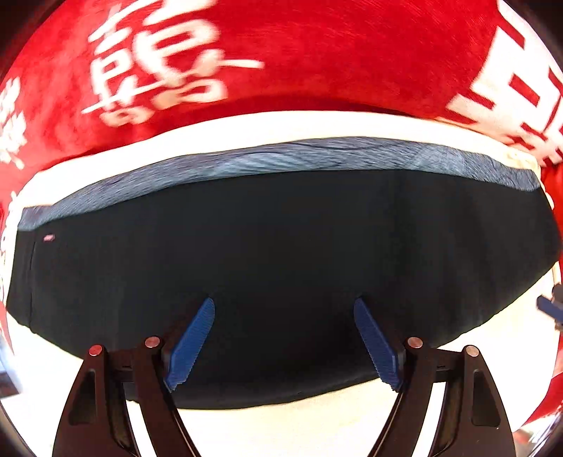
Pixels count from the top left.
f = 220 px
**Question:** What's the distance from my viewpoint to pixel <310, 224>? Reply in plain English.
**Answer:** I'd say 5.8 inches.

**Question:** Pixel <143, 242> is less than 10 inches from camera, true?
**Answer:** Yes

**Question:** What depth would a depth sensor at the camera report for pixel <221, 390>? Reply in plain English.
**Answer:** Close to 4.5 inches.

